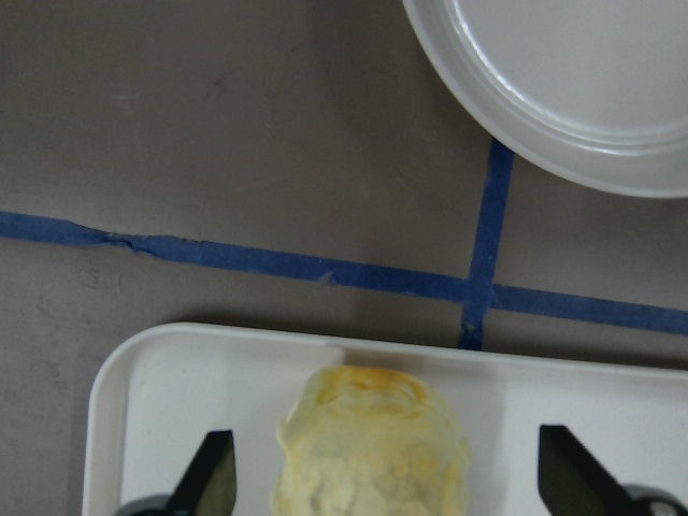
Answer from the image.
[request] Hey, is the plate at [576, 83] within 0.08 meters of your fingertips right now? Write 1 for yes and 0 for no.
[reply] 0
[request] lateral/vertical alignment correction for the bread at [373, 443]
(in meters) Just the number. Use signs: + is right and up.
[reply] (-0.003, -0.003)
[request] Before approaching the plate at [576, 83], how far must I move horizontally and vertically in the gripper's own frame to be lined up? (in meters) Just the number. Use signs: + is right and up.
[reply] (0.077, 0.123)
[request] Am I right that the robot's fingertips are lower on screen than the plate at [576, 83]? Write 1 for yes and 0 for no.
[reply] 1
